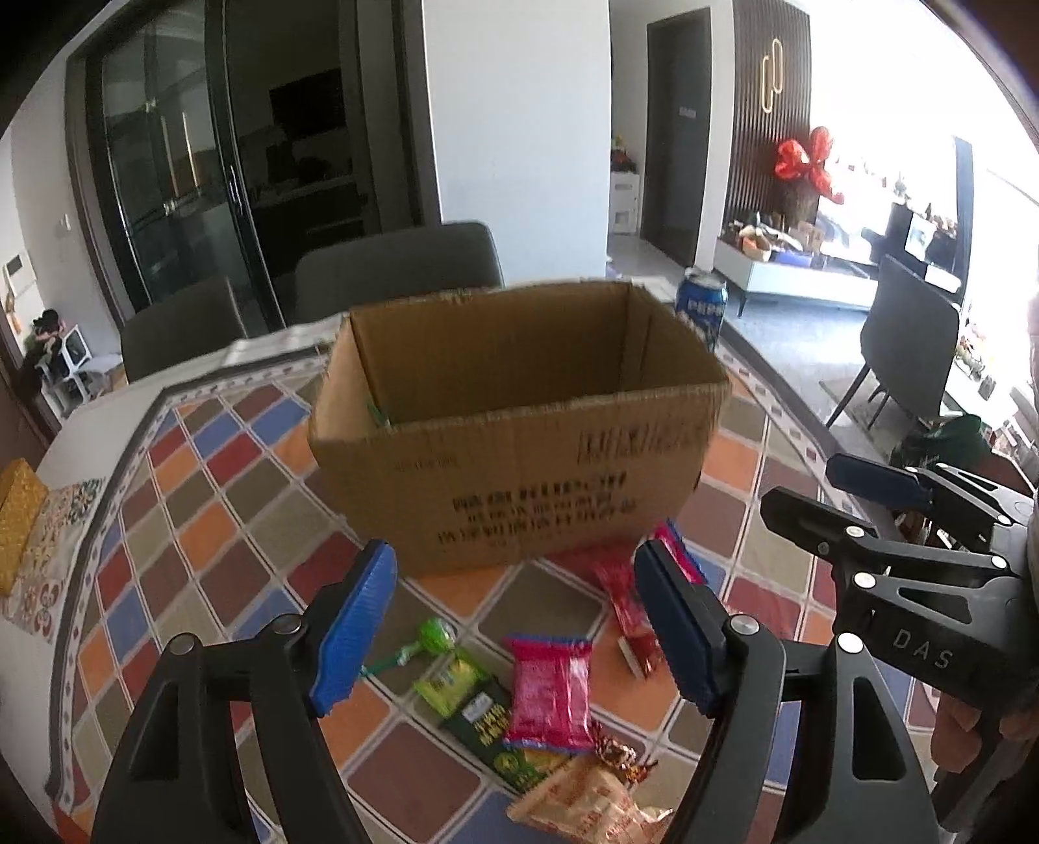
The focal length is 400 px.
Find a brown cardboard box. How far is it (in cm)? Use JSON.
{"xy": [553, 417], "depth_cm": 18.5}
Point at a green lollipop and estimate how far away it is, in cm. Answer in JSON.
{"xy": [438, 637], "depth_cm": 22.5}
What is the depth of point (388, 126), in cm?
101.4
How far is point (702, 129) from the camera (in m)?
1.883
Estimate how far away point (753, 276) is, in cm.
179.6
